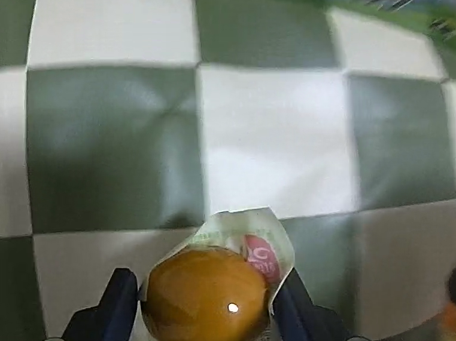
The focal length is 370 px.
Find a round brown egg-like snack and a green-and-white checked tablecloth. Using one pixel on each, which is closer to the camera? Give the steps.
Round brown egg-like snack: pixel (206, 309), depth ≈ 10.1 cm
Green-and-white checked tablecloth: pixel (104, 146), depth ≈ 15.5 cm
Comparison: 10.1 < 15.5
Closer: round brown egg-like snack
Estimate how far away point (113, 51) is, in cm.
15.9
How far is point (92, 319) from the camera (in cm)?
9.0
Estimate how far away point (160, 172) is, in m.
0.161
